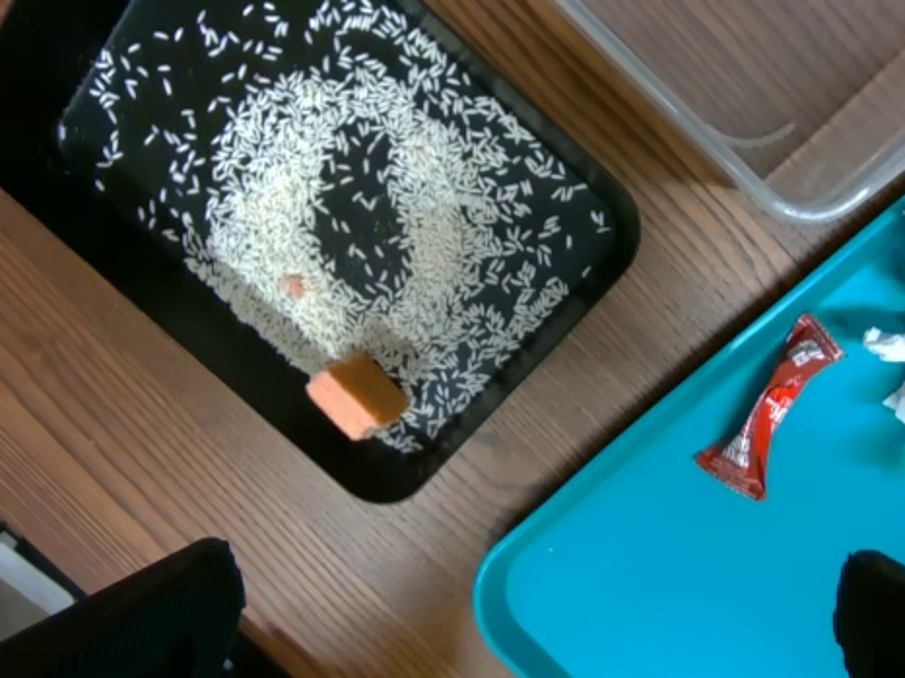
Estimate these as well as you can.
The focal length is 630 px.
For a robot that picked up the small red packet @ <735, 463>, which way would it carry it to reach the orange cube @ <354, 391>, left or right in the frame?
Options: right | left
left
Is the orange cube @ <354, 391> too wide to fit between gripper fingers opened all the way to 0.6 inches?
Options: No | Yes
Yes
